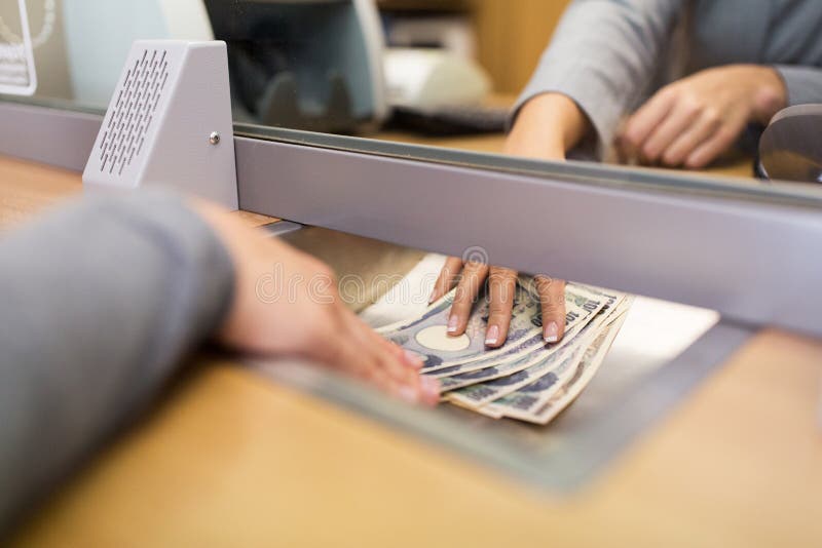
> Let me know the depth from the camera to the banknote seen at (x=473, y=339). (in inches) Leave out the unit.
29.4
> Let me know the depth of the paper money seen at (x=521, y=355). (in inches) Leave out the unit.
28.3
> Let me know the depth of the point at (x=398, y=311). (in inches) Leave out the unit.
30.7
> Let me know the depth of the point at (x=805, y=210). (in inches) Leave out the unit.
20.9
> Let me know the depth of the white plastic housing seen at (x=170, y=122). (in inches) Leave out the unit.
27.4
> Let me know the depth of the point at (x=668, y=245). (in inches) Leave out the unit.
22.2
